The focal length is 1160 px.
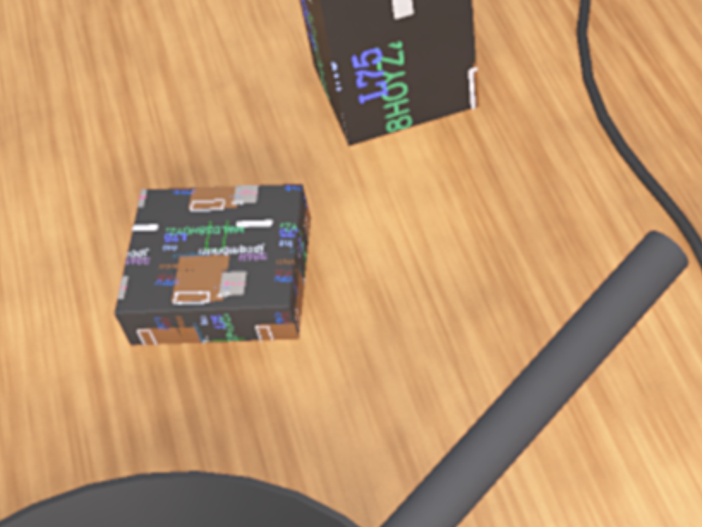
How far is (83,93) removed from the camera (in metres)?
0.66

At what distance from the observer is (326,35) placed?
21.75 inches

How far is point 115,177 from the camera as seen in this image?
62.3 cm

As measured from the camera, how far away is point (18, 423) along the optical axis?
539 millimetres

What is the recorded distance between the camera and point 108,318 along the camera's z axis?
568mm

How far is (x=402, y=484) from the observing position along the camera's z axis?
494 millimetres

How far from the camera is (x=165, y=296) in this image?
53.6cm

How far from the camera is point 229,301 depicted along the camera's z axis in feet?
1.74

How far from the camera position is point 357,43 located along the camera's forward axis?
562mm
